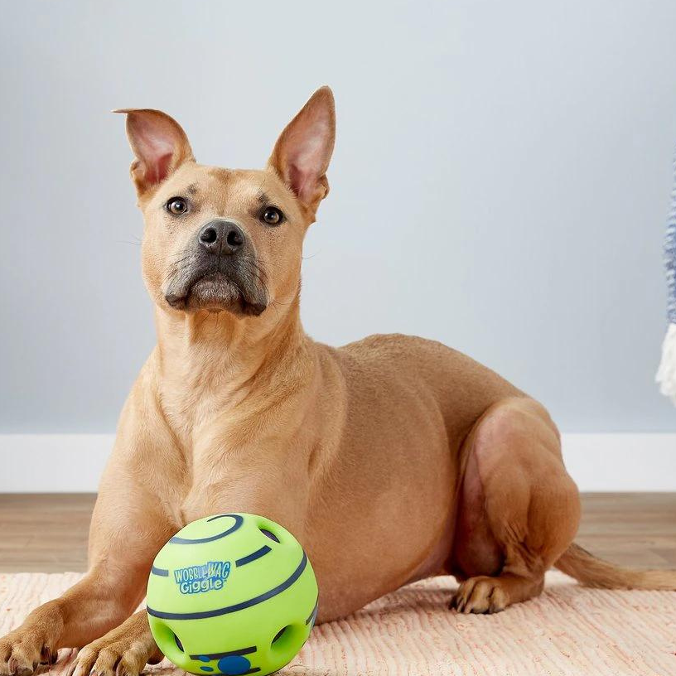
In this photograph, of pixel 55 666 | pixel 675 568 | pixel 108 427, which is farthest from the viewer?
pixel 108 427

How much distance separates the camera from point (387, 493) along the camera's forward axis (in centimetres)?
221

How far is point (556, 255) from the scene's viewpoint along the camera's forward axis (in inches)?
161

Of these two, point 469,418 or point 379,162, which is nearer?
point 469,418

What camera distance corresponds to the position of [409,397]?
238 cm

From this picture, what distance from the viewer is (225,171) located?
208cm

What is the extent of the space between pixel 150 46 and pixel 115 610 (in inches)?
101

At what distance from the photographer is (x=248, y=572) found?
1.63 meters

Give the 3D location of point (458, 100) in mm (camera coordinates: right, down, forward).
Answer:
(407, -801, 4081)

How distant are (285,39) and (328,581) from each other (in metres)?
2.42

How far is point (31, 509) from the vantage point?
3.61 m

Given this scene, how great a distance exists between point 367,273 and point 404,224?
0.68 feet

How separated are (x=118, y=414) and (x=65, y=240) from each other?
0.61 meters

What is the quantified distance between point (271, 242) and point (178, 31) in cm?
223

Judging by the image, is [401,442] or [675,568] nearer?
[401,442]

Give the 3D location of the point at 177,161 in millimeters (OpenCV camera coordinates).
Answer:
(-283, -313, 2131)

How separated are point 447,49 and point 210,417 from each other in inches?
95.6

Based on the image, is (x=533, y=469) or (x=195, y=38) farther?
(x=195, y=38)

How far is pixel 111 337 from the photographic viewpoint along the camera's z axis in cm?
404

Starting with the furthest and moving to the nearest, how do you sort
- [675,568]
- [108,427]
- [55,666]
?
[108,427], [675,568], [55,666]

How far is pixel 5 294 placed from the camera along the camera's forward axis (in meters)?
4.03

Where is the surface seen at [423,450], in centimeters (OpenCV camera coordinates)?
(17, 22, 233)

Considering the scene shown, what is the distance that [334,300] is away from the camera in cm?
407
